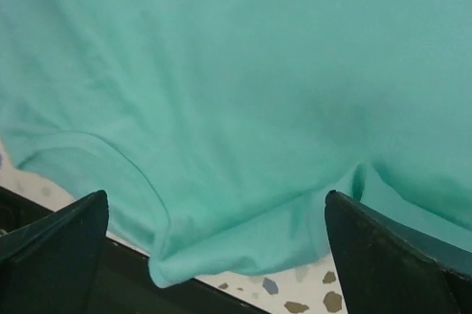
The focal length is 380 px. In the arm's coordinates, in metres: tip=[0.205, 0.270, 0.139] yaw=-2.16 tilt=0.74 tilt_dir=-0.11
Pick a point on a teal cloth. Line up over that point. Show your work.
Teal cloth: at (218, 73)
Where the gripper would land: (289, 141)
Offset right in the picture ~ -0.052 m
Offset up in the picture ~ 0.047 m
Picture right, in the arm's axes = (cos(yaw), sin(yaw)) = (cos(-2.16), sin(-2.16)) = (-0.556, -0.831)
Picture up, in the arm's axes = (-sin(yaw), cos(yaw)) = (0.831, -0.556)
Move = offset right * picture right + offset up * picture up = -0.052 * (-0.556, -0.831) + 0.047 * (0.831, -0.556) = (0.068, 0.017) m
Goal = tip + move = (0.205, 0.270) + (0.068, 0.017) = (0.273, 0.287) m
Length of the move = sqrt(0.068**2 + 0.017**2) = 0.070 m
Lined up already (within 0.02 m)? 0.070 >= 0.02, so no
